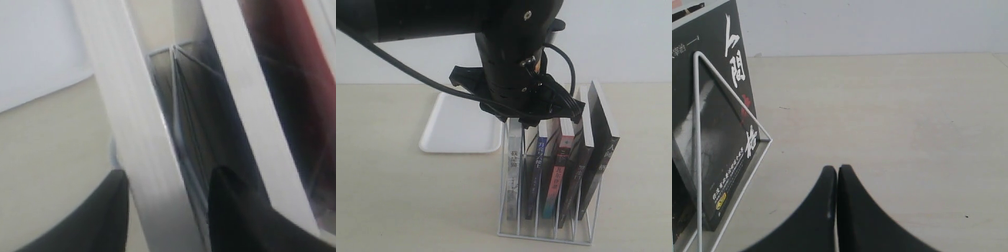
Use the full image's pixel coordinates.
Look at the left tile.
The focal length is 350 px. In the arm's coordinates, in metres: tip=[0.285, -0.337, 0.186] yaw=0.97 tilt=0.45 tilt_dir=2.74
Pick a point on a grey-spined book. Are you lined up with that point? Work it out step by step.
Grey-spined book: pixel (141, 139)
Spot straight below the gripper: (174, 210)
Offset right in the picture ≈ -0.010 m
Offset up in the picture ≈ 0.023 m
Picture right, in the arm's axes = (cos(yaw), sin(yaw)) = (cos(0.97), sin(0.97)) = (0.565, 0.825)
Picture up, in the arm's axes = (-sin(yaw), cos(yaw)) = (-0.825, 0.565)
Move = offset right · picture right + offset up · picture up = -0.010 · (0.565, 0.825) + 0.023 · (-0.825, 0.565) = (-0.025, 0.005) m
Goal = tip + move = (0.285, -0.337) + (-0.025, 0.005) = (0.260, -0.332) m
Length of the move = √((-0.025)² + 0.005²) = 0.025 m
Lined up (within 0.02 m)? 0.025 ≥ 0.02, so no
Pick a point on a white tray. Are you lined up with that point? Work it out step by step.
White tray: pixel (5, 30)
Spot straight below the gripper: (174, 210)
Offset right in the picture ≈ -0.185 m
Offset up in the picture ≈ 0.136 m
Picture right, in the arm's axes = (cos(yaw), sin(yaw)) = (cos(0.97), sin(0.97)) = (0.565, 0.825)
Picture up, in the arm's axes = (-sin(yaw), cos(yaw)) = (-0.825, 0.565)
Move = offset right · picture right + offset up · picture up = -0.185 · (0.565, 0.825) + 0.136 · (-0.825, 0.565) = (-0.217, -0.076) m
Goal = tip + move = (0.285, -0.337) + (-0.217, -0.076) = (0.068, -0.413) m
Length of the move = √((-0.217)² + (-0.076)²) = 0.230 m
Lined up (within 0.02 m)? 0.230 ≥ 0.02, so no
